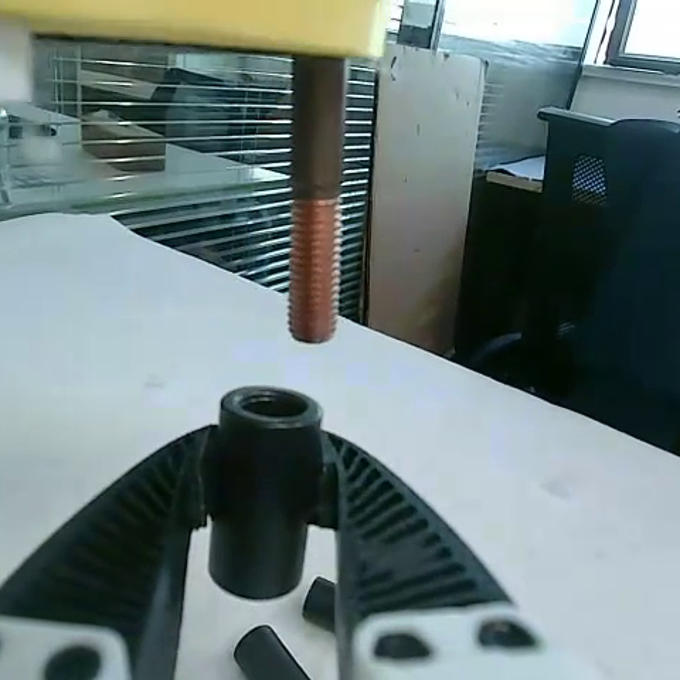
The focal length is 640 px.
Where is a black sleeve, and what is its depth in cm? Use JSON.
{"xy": [265, 489], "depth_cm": 11.8}
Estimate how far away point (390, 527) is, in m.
0.098
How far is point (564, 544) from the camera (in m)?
0.350
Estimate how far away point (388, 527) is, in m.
0.098
